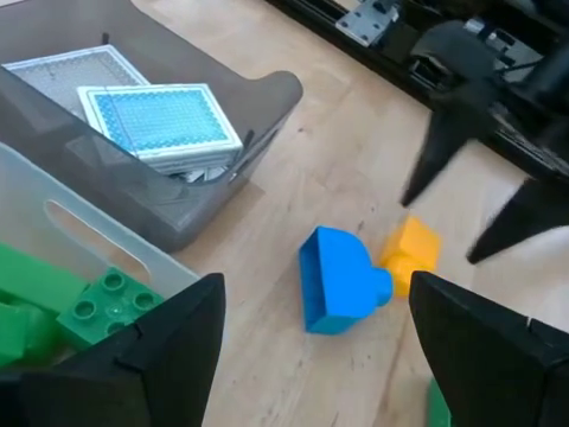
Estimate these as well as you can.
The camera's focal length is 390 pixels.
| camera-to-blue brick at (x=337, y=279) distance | 240 millimetres. |
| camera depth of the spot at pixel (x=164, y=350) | 64 millimetres. |
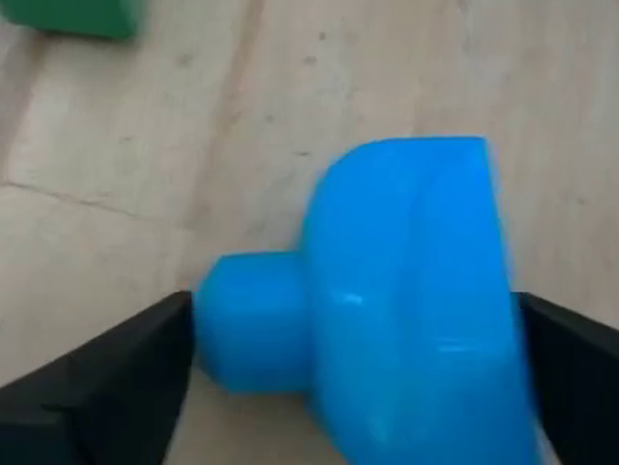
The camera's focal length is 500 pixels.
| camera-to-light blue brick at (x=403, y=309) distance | 82 millimetres. |
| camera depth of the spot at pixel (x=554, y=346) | 87 millimetres. |
